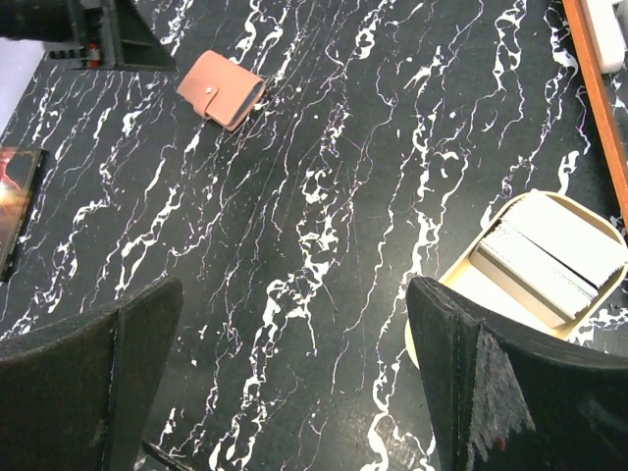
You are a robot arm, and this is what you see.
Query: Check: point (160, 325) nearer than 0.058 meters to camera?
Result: No.
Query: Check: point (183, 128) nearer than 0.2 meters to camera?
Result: No.
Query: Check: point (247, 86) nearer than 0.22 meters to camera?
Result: No.
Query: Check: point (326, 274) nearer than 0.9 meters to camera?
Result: Yes.
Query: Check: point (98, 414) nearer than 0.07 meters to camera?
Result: No.
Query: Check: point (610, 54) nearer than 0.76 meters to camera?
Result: Yes.
